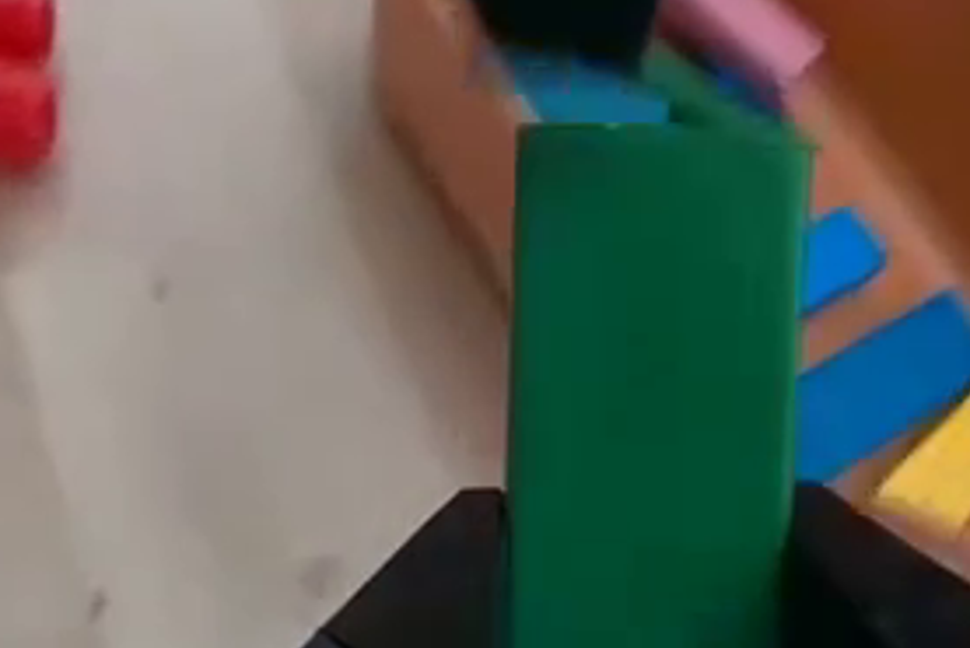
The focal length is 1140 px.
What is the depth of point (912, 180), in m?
0.388
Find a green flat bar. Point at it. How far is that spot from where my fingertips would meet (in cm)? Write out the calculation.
Where the fingertips would meet: pixel (637, 532), depth ~ 10.9 cm
Green flat bar: pixel (646, 544), depth ~ 9.4 cm
Ahead = object depth - fingertip depth = 9.4 - 10.9 = -1.5 cm
Right of the fingertips ~ -0.1 cm
Down from the fingertips ~ -0.1 cm
Total distance = sqrt(ahead**2 + right**2 + down**2) = sqrt((-1.5)**2 + (-0.1)**2 + (-0.1)**2) = 1.5 cm
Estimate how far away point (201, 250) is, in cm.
31.3
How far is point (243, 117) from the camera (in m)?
0.337
